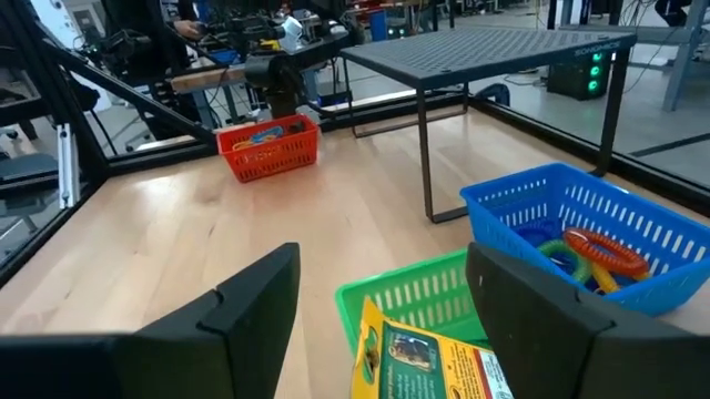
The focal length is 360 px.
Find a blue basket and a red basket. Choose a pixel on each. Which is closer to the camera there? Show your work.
Blue basket: pixel (553, 195), depth ≈ 34.9 cm
Red basket: pixel (257, 161), depth ≈ 53.9 cm
Compare the depths: 34.9 < 53.9
Closer: blue basket
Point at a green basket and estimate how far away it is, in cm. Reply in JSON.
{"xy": [419, 293], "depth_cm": 25.2}
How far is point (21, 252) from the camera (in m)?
0.459
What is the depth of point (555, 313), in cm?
6.7
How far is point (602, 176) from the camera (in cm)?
42.1
